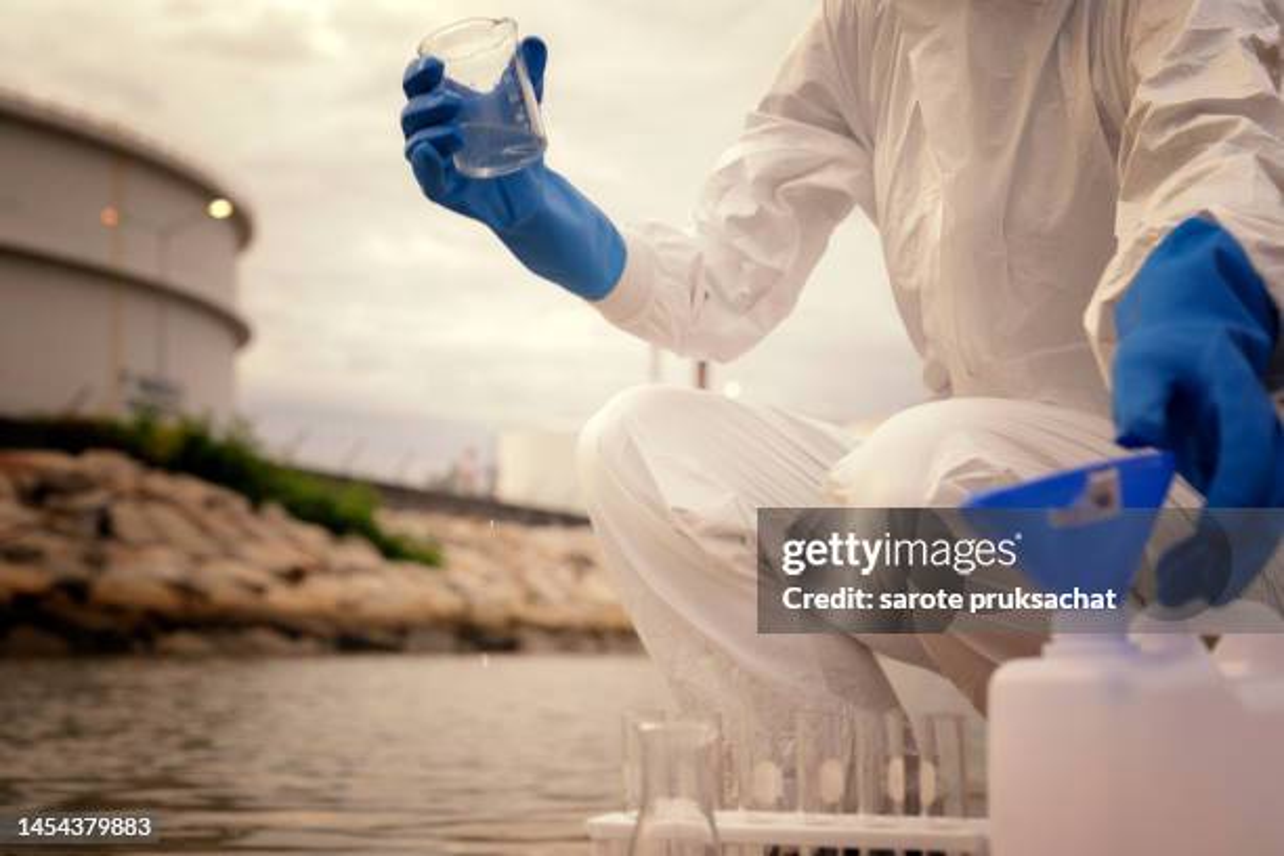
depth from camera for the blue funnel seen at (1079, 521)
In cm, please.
126.3 cm

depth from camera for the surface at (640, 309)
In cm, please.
191.8 cm

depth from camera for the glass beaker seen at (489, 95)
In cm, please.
174.9 cm

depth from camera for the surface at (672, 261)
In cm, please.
193.6 cm

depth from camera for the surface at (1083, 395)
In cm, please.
176.8 cm

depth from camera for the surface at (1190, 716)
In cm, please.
126.9 cm

